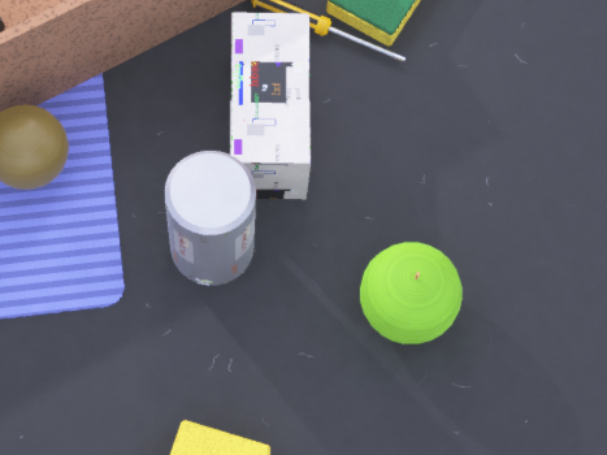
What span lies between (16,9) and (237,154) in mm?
254

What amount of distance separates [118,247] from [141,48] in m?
0.17

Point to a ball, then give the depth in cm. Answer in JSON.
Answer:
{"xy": [25, 147], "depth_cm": 113.6}

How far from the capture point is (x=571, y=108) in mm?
1243

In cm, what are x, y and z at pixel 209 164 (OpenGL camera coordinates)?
(-6.8, 4.6, -107.7)

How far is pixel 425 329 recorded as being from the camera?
3.650ft

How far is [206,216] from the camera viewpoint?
1.06m

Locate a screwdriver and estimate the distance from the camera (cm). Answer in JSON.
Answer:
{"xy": [316, 18], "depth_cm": 124.4}

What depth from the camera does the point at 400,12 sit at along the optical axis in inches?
48.75

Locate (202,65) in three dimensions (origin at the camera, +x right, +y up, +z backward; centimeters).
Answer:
(-8.5, 13.5, -124.1)

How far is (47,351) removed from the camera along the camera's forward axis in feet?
3.77

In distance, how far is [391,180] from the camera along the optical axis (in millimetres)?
1213

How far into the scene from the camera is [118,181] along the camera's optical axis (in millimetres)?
1201

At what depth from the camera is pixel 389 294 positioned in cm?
110.7
